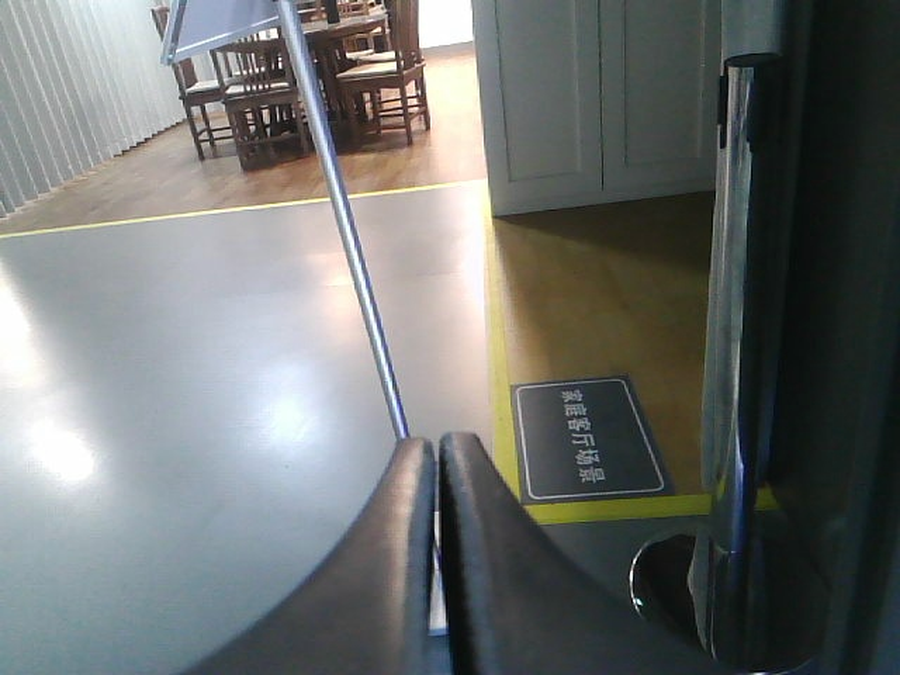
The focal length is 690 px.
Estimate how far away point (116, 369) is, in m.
2.233
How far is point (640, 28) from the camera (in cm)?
261.5
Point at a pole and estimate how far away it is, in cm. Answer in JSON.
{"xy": [353, 253], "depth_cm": 95.3}
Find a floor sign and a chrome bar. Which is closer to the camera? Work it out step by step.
Floor sign: at (587, 438), depth ≈ 156.3 cm
Chrome bar: at (734, 353), depth ≈ 92.6 cm
Compare the depths: 92.6 < 156.3
Answer: chrome bar
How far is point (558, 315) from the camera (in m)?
2.098
